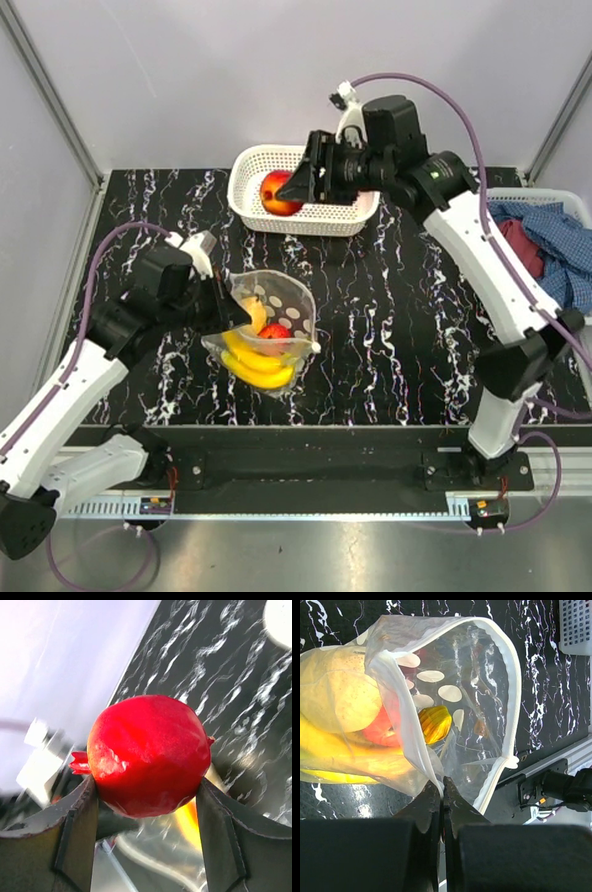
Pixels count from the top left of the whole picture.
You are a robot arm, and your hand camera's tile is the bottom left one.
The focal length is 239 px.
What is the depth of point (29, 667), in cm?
60.6
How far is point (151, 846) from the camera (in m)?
0.58
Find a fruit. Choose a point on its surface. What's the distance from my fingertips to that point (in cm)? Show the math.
Where the fingertips would meet: pixel (150, 779), depth ≈ 14.9 cm
Fruit: pixel (148, 751), depth ≈ 11.5 cm
Forward = object depth - fingertip depth = 11.5 - 14.9 = -3.4 cm
Right of the fingertips ≈ -0.1 cm
Down from the fingertips ≈ -1.8 cm
Distance = √(forward² + right² + down²) = √((-3.4)² + (-0.1)² + (-1.8)²) = 3.8 cm
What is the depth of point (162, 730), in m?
0.12
